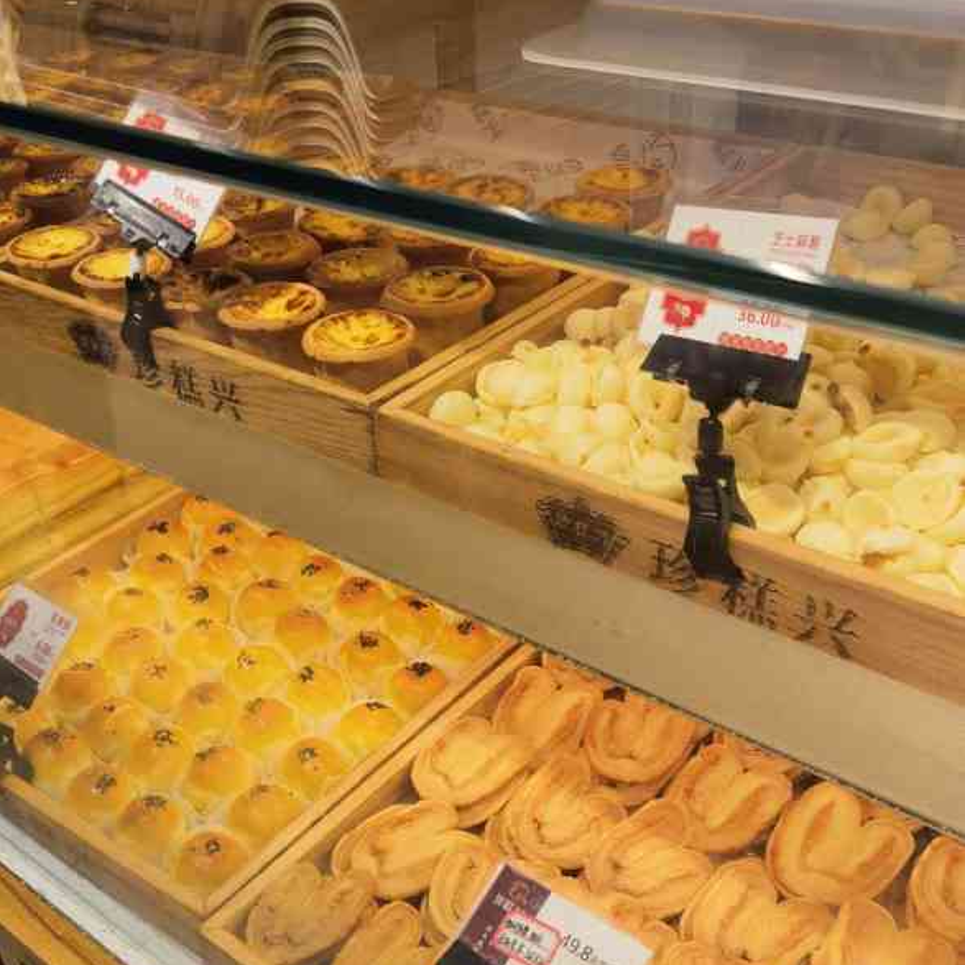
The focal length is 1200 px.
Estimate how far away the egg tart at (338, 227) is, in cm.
92.2
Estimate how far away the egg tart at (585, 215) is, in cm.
91.2
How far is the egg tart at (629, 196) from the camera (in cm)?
94.4
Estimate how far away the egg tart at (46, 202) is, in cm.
103.0
